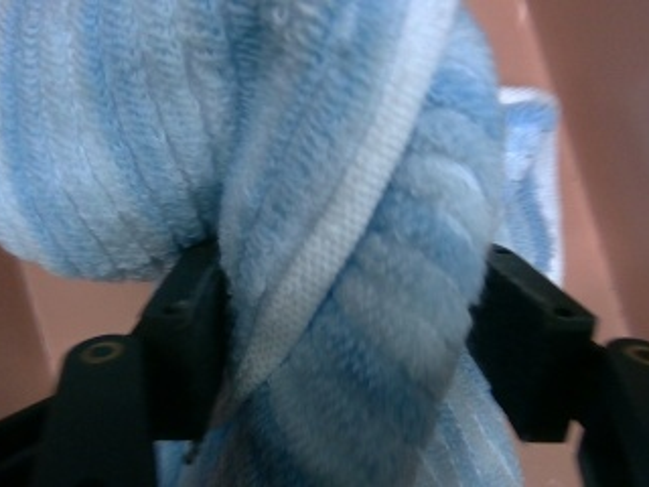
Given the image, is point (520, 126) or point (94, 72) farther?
point (520, 126)

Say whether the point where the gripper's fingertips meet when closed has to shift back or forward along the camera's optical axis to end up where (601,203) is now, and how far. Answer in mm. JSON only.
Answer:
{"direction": "forward", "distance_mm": 25}

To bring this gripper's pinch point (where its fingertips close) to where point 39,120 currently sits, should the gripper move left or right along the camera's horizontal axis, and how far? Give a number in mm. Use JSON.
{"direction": "left", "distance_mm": 54}

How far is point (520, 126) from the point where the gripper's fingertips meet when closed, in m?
0.06

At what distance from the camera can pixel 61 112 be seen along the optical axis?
74 millimetres

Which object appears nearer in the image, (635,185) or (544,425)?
(544,425)

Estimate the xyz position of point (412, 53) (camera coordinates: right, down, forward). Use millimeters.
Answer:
(13, -28, 66)

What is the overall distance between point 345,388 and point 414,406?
11mm

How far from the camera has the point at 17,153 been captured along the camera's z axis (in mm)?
74

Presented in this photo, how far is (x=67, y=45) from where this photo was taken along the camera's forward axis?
73 mm

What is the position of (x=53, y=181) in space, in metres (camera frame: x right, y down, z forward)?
(-0.047, -0.011, 0.075)

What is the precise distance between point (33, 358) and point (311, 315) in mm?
110

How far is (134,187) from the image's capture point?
0.08 metres

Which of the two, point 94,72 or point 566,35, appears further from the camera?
point 566,35

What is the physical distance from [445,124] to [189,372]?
0.185 feet

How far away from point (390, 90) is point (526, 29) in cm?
10.7

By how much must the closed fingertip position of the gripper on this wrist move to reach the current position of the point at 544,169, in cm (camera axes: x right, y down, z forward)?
(5.9, -2.9, 1.5)

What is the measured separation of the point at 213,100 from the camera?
0.07 meters

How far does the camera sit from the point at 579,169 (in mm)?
141

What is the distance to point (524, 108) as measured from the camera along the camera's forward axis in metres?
0.13

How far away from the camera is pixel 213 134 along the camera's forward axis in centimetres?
7.6

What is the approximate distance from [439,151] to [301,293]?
31 millimetres

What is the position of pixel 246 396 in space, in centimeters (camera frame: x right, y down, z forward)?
(-1.3, 2.6, 7.5)

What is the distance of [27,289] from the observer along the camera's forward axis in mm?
135
